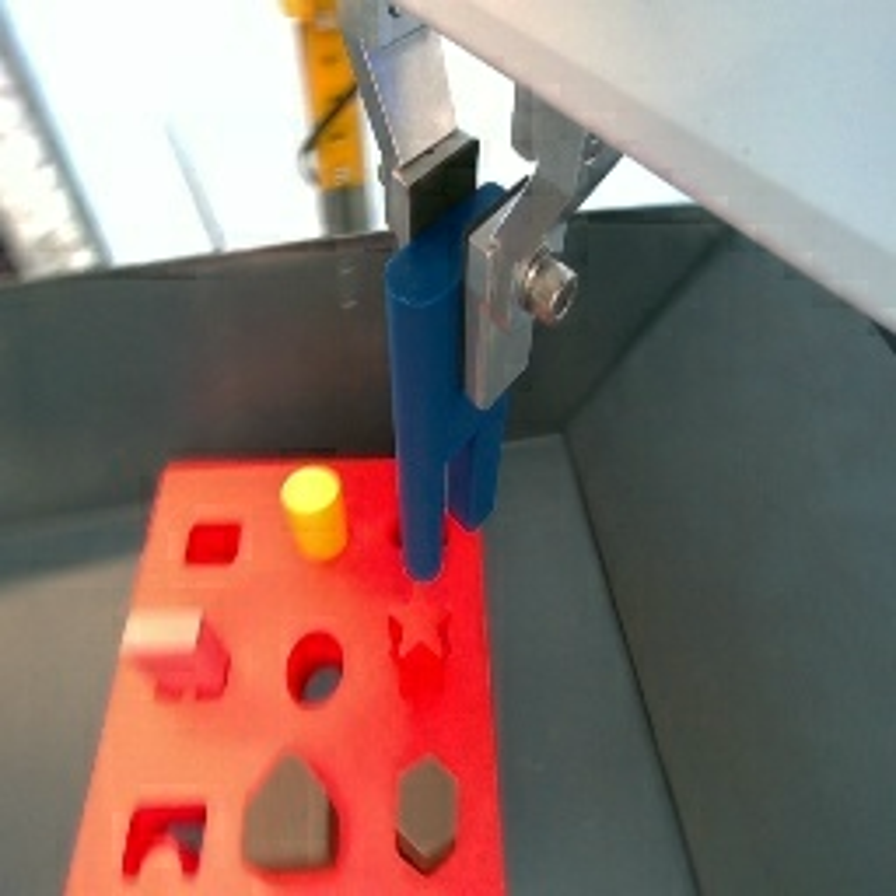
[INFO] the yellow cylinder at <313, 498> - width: 3.7cm
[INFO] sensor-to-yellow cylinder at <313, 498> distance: 33.3cm
